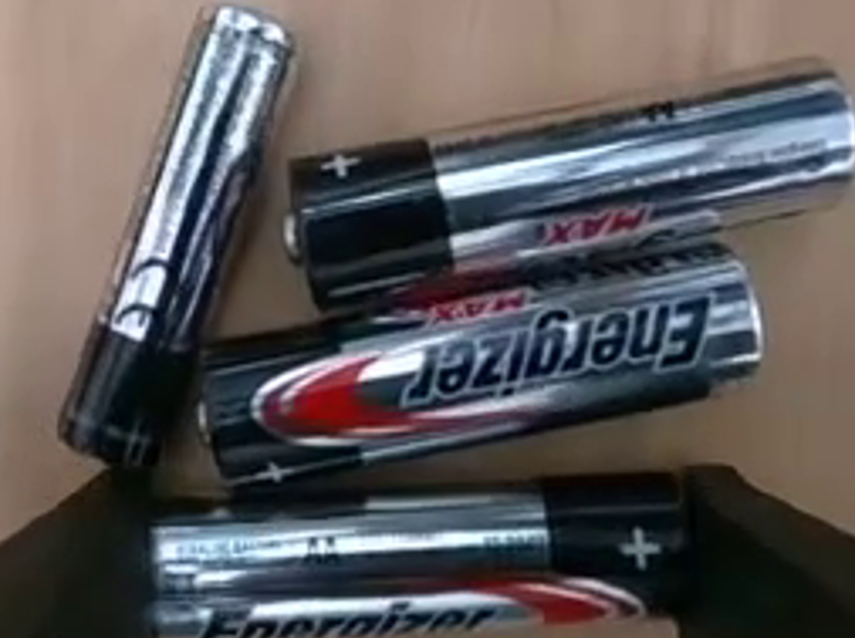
I'd like the distance from the camera to the small battery located at (130, 379). Use cm.

~9.4cm

I need the length of the small battery located at (130, 379). Use cm.

~4.1cm

